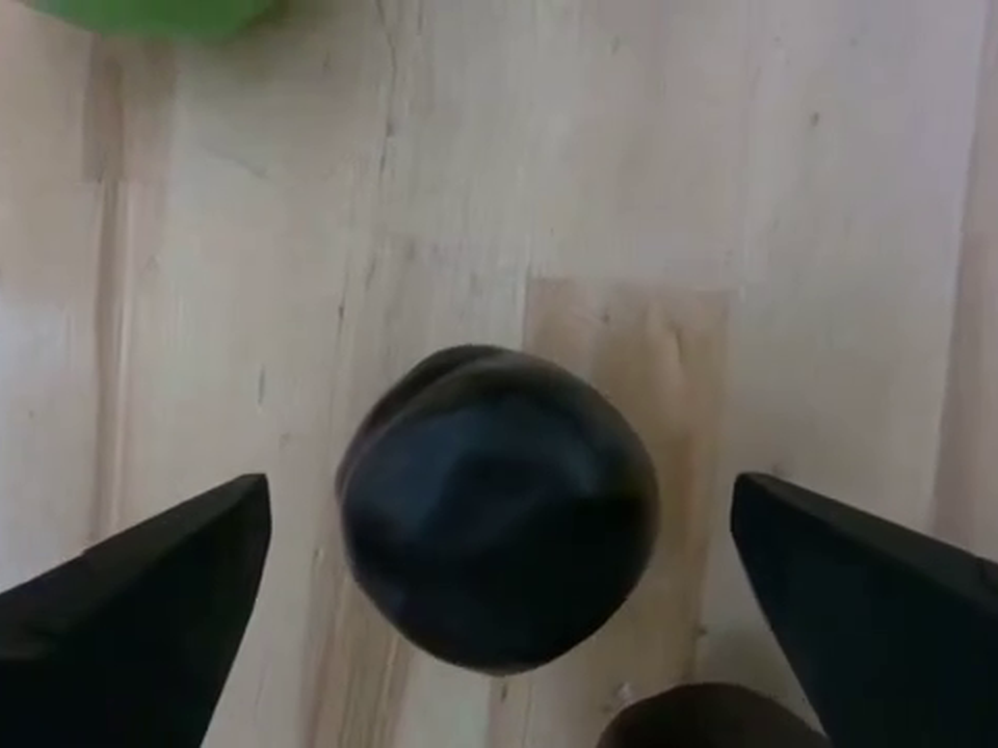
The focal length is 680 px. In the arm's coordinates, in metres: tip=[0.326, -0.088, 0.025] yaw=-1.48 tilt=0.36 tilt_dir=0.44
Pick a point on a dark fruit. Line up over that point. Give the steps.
Dark fruit: pixel (495, 478)
Going straight down, the gripper lands at: (506, 497)
Gap right in the picture ≈ -0.001 m
Gap up in the picture ≈ 0.005 m
Picture right, in the arm's axes = (cos(yaw), sin(yaw)) = (cos(-1.48), sin(-1.48)) = (0.091, -0.996)
Picture up, in the arm's axes = (-sin(yaw), cos(yaw)) = (0.996, 0.091)
Move = gap right × picture right + gap up × picture up = -0.001 × (0.091, -0.996) + 0.005 × (0.996, 0.091) = (0.005, 0.001) m
New position = tip + move = (0.326, -0.088) + (0.005, 0.001) = (0.331, -0.087) m
Distance to move = √(0.005² + 0.001²) = 0.005 m
Lined up before moving (within 0.02 m)? 0.005 < 0.02, so yes
